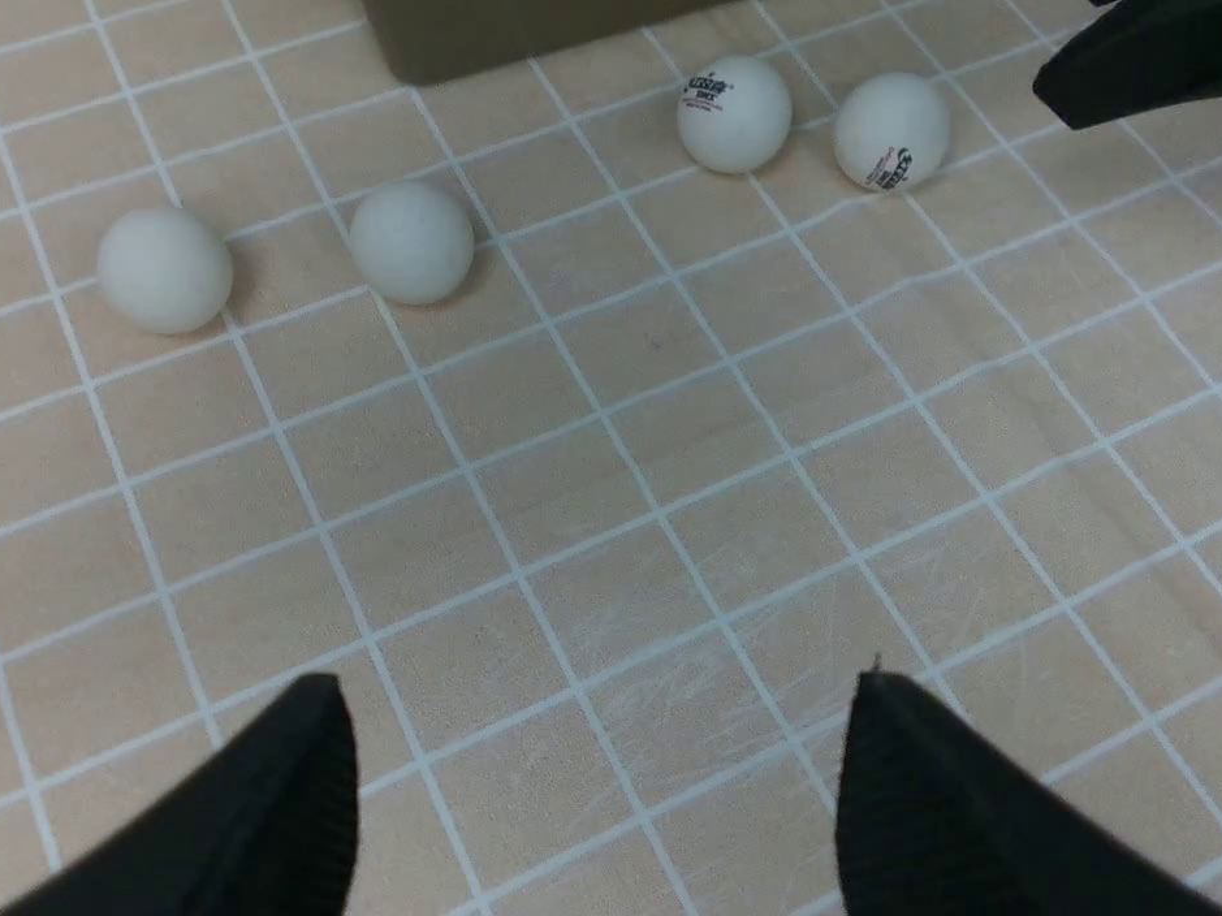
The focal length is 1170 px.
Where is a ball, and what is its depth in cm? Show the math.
Location: (409, 241)
Edge pixels: (349, 233), (474, 253)
Apparent size = √((474 − 349)² + (253 − 233)²) = 127 px
True size ≈ 4.0 cm
Depth = focal length × true size / apparent size = 1170 × 4.0 / 127 = 36.9 cm
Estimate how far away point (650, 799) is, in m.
0.32
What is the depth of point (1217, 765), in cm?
33.0
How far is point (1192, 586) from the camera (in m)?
0.35
